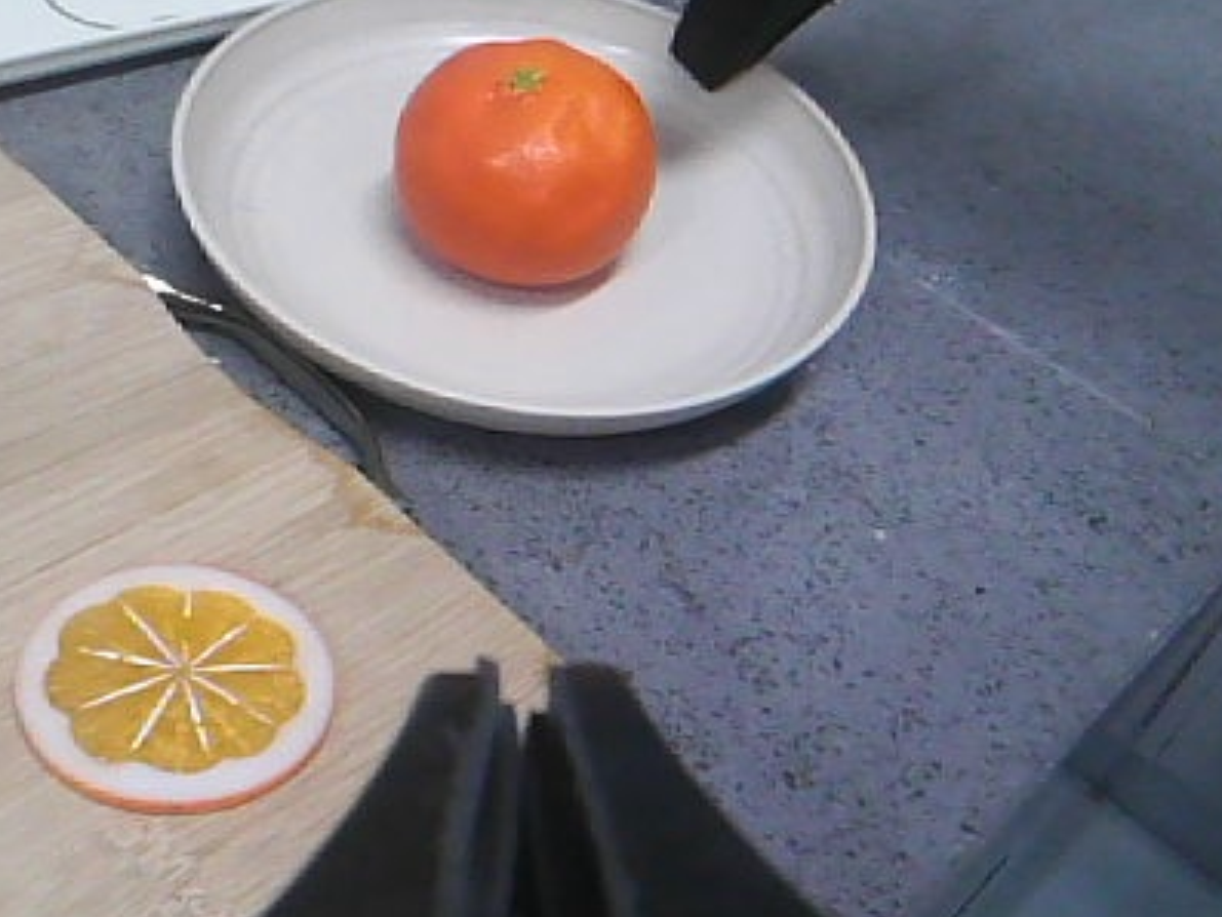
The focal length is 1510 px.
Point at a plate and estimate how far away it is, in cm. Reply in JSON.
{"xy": [746, 269], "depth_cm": 45.7}
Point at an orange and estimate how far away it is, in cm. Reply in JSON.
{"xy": [527, 149], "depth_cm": 39.2}
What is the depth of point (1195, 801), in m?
1.344
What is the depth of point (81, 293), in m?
0.372
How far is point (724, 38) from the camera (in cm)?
46.8
